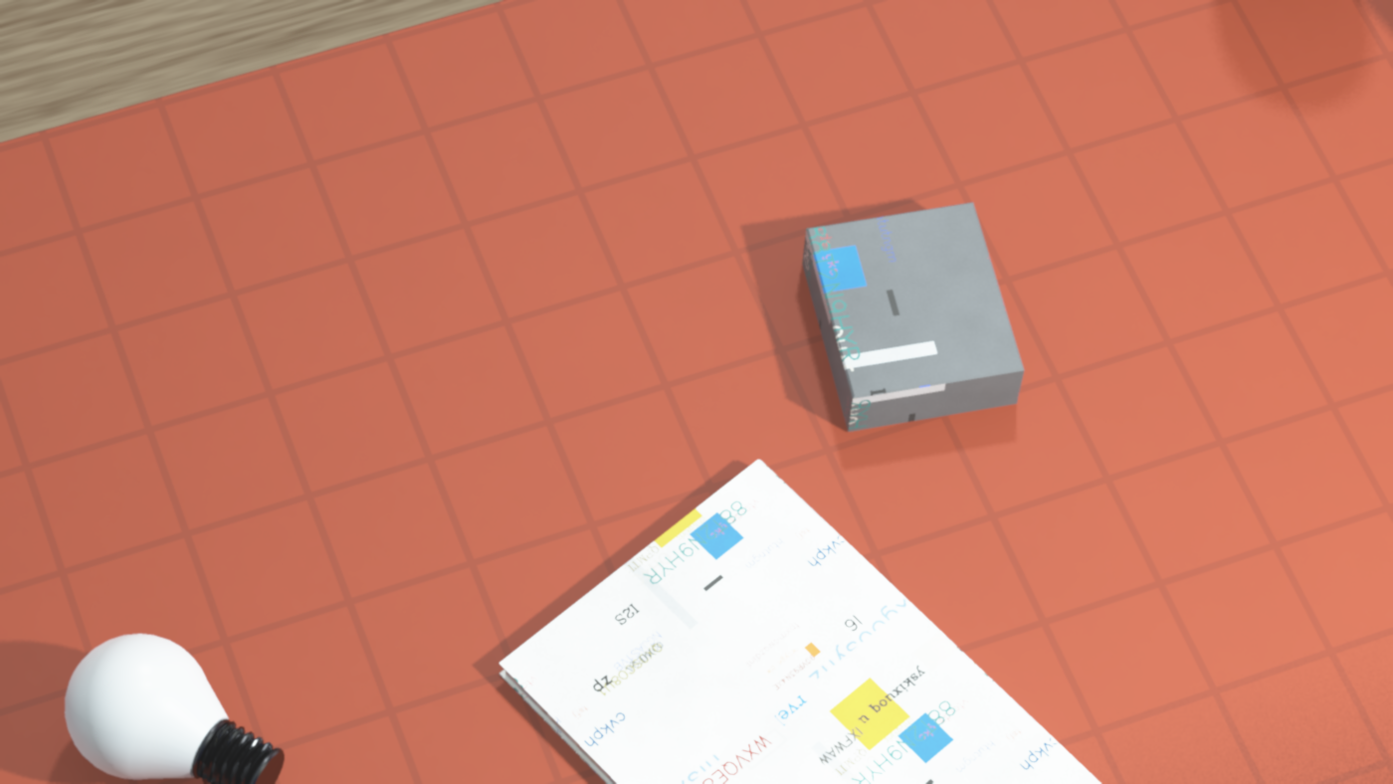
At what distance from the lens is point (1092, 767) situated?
1.448 m

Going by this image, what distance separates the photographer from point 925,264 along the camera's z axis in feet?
5.029

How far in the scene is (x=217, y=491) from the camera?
1496mm

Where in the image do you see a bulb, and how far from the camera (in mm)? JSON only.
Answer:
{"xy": [159, 717], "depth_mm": 1391}

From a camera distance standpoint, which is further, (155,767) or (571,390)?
(571,390)

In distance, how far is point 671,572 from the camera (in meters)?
1.474

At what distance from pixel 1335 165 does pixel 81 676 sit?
1.904 ft

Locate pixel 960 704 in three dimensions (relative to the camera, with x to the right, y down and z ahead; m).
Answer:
(0.103, 0.122, 1.449)

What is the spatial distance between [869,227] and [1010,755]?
237 mm

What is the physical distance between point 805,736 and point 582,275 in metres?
0.234

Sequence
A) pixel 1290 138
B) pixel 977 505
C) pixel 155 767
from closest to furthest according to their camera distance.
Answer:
pixel 155 767 < pixel 977 505 < pixel 1290 138

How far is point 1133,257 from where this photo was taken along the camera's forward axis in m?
1.572

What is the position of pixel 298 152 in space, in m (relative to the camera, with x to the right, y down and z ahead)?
(-0.169, -0.102, 1.583)

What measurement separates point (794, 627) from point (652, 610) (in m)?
0.056

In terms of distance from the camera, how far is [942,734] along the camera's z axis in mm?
1442

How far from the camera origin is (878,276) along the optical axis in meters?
1.529

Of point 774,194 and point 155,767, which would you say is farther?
point 774,194

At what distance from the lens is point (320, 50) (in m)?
2.778
